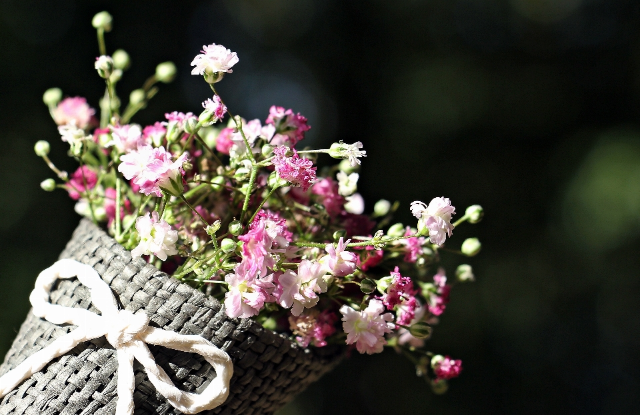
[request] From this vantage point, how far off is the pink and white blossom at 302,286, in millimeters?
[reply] ~138 millimeters
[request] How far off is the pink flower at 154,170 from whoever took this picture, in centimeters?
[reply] ~13.3 centimeters
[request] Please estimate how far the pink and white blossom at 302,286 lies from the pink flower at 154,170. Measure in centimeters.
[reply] ~3.2 centimeters
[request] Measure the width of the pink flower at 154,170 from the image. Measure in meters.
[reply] ~0.011 meters
